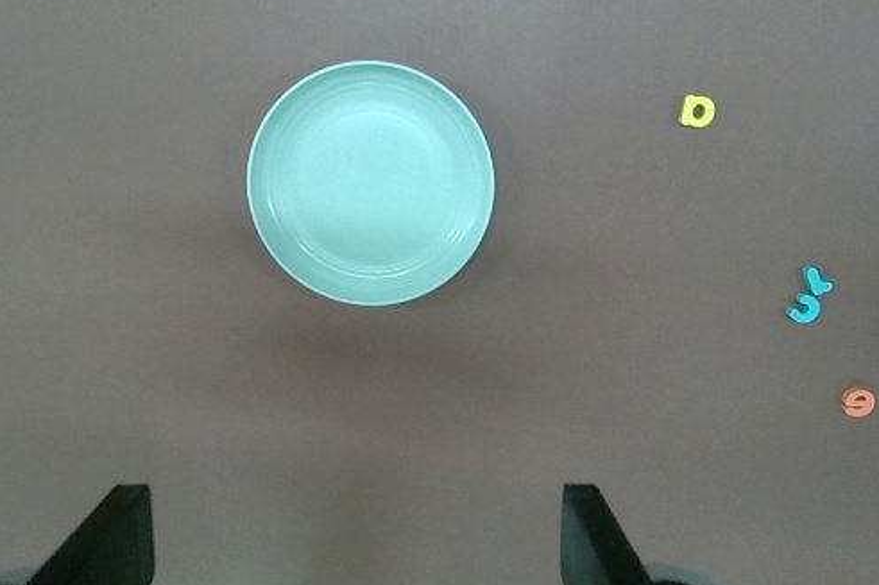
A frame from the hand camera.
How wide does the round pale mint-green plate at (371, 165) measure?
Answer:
197 millimeters
